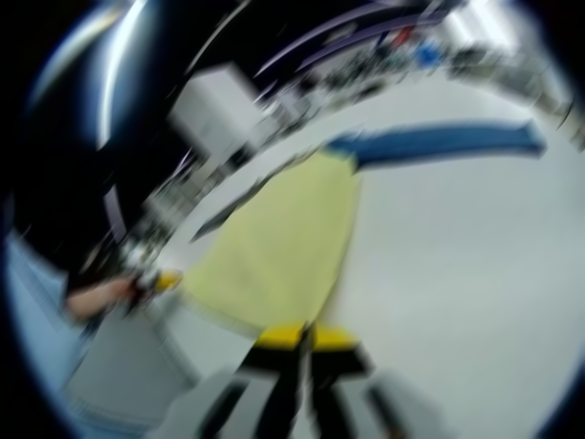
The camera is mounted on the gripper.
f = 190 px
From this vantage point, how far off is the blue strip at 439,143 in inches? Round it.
Around 8 inches.
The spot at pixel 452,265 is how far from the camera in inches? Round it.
Maybe 4 inches.
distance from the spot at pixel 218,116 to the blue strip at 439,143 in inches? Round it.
approx 121 inches
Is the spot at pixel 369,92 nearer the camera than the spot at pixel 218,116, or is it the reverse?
Looks like the spot at pixel 218,116.
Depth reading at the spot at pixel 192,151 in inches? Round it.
Its depth is about 123 inches.
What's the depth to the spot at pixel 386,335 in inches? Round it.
About 4 inches from the camera.
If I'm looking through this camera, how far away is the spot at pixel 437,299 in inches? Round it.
I'd estimate 4 inches.
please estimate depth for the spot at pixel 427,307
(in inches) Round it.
Close to 4 inches.
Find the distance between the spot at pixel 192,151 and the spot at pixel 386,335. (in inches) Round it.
Close to 162 inches.
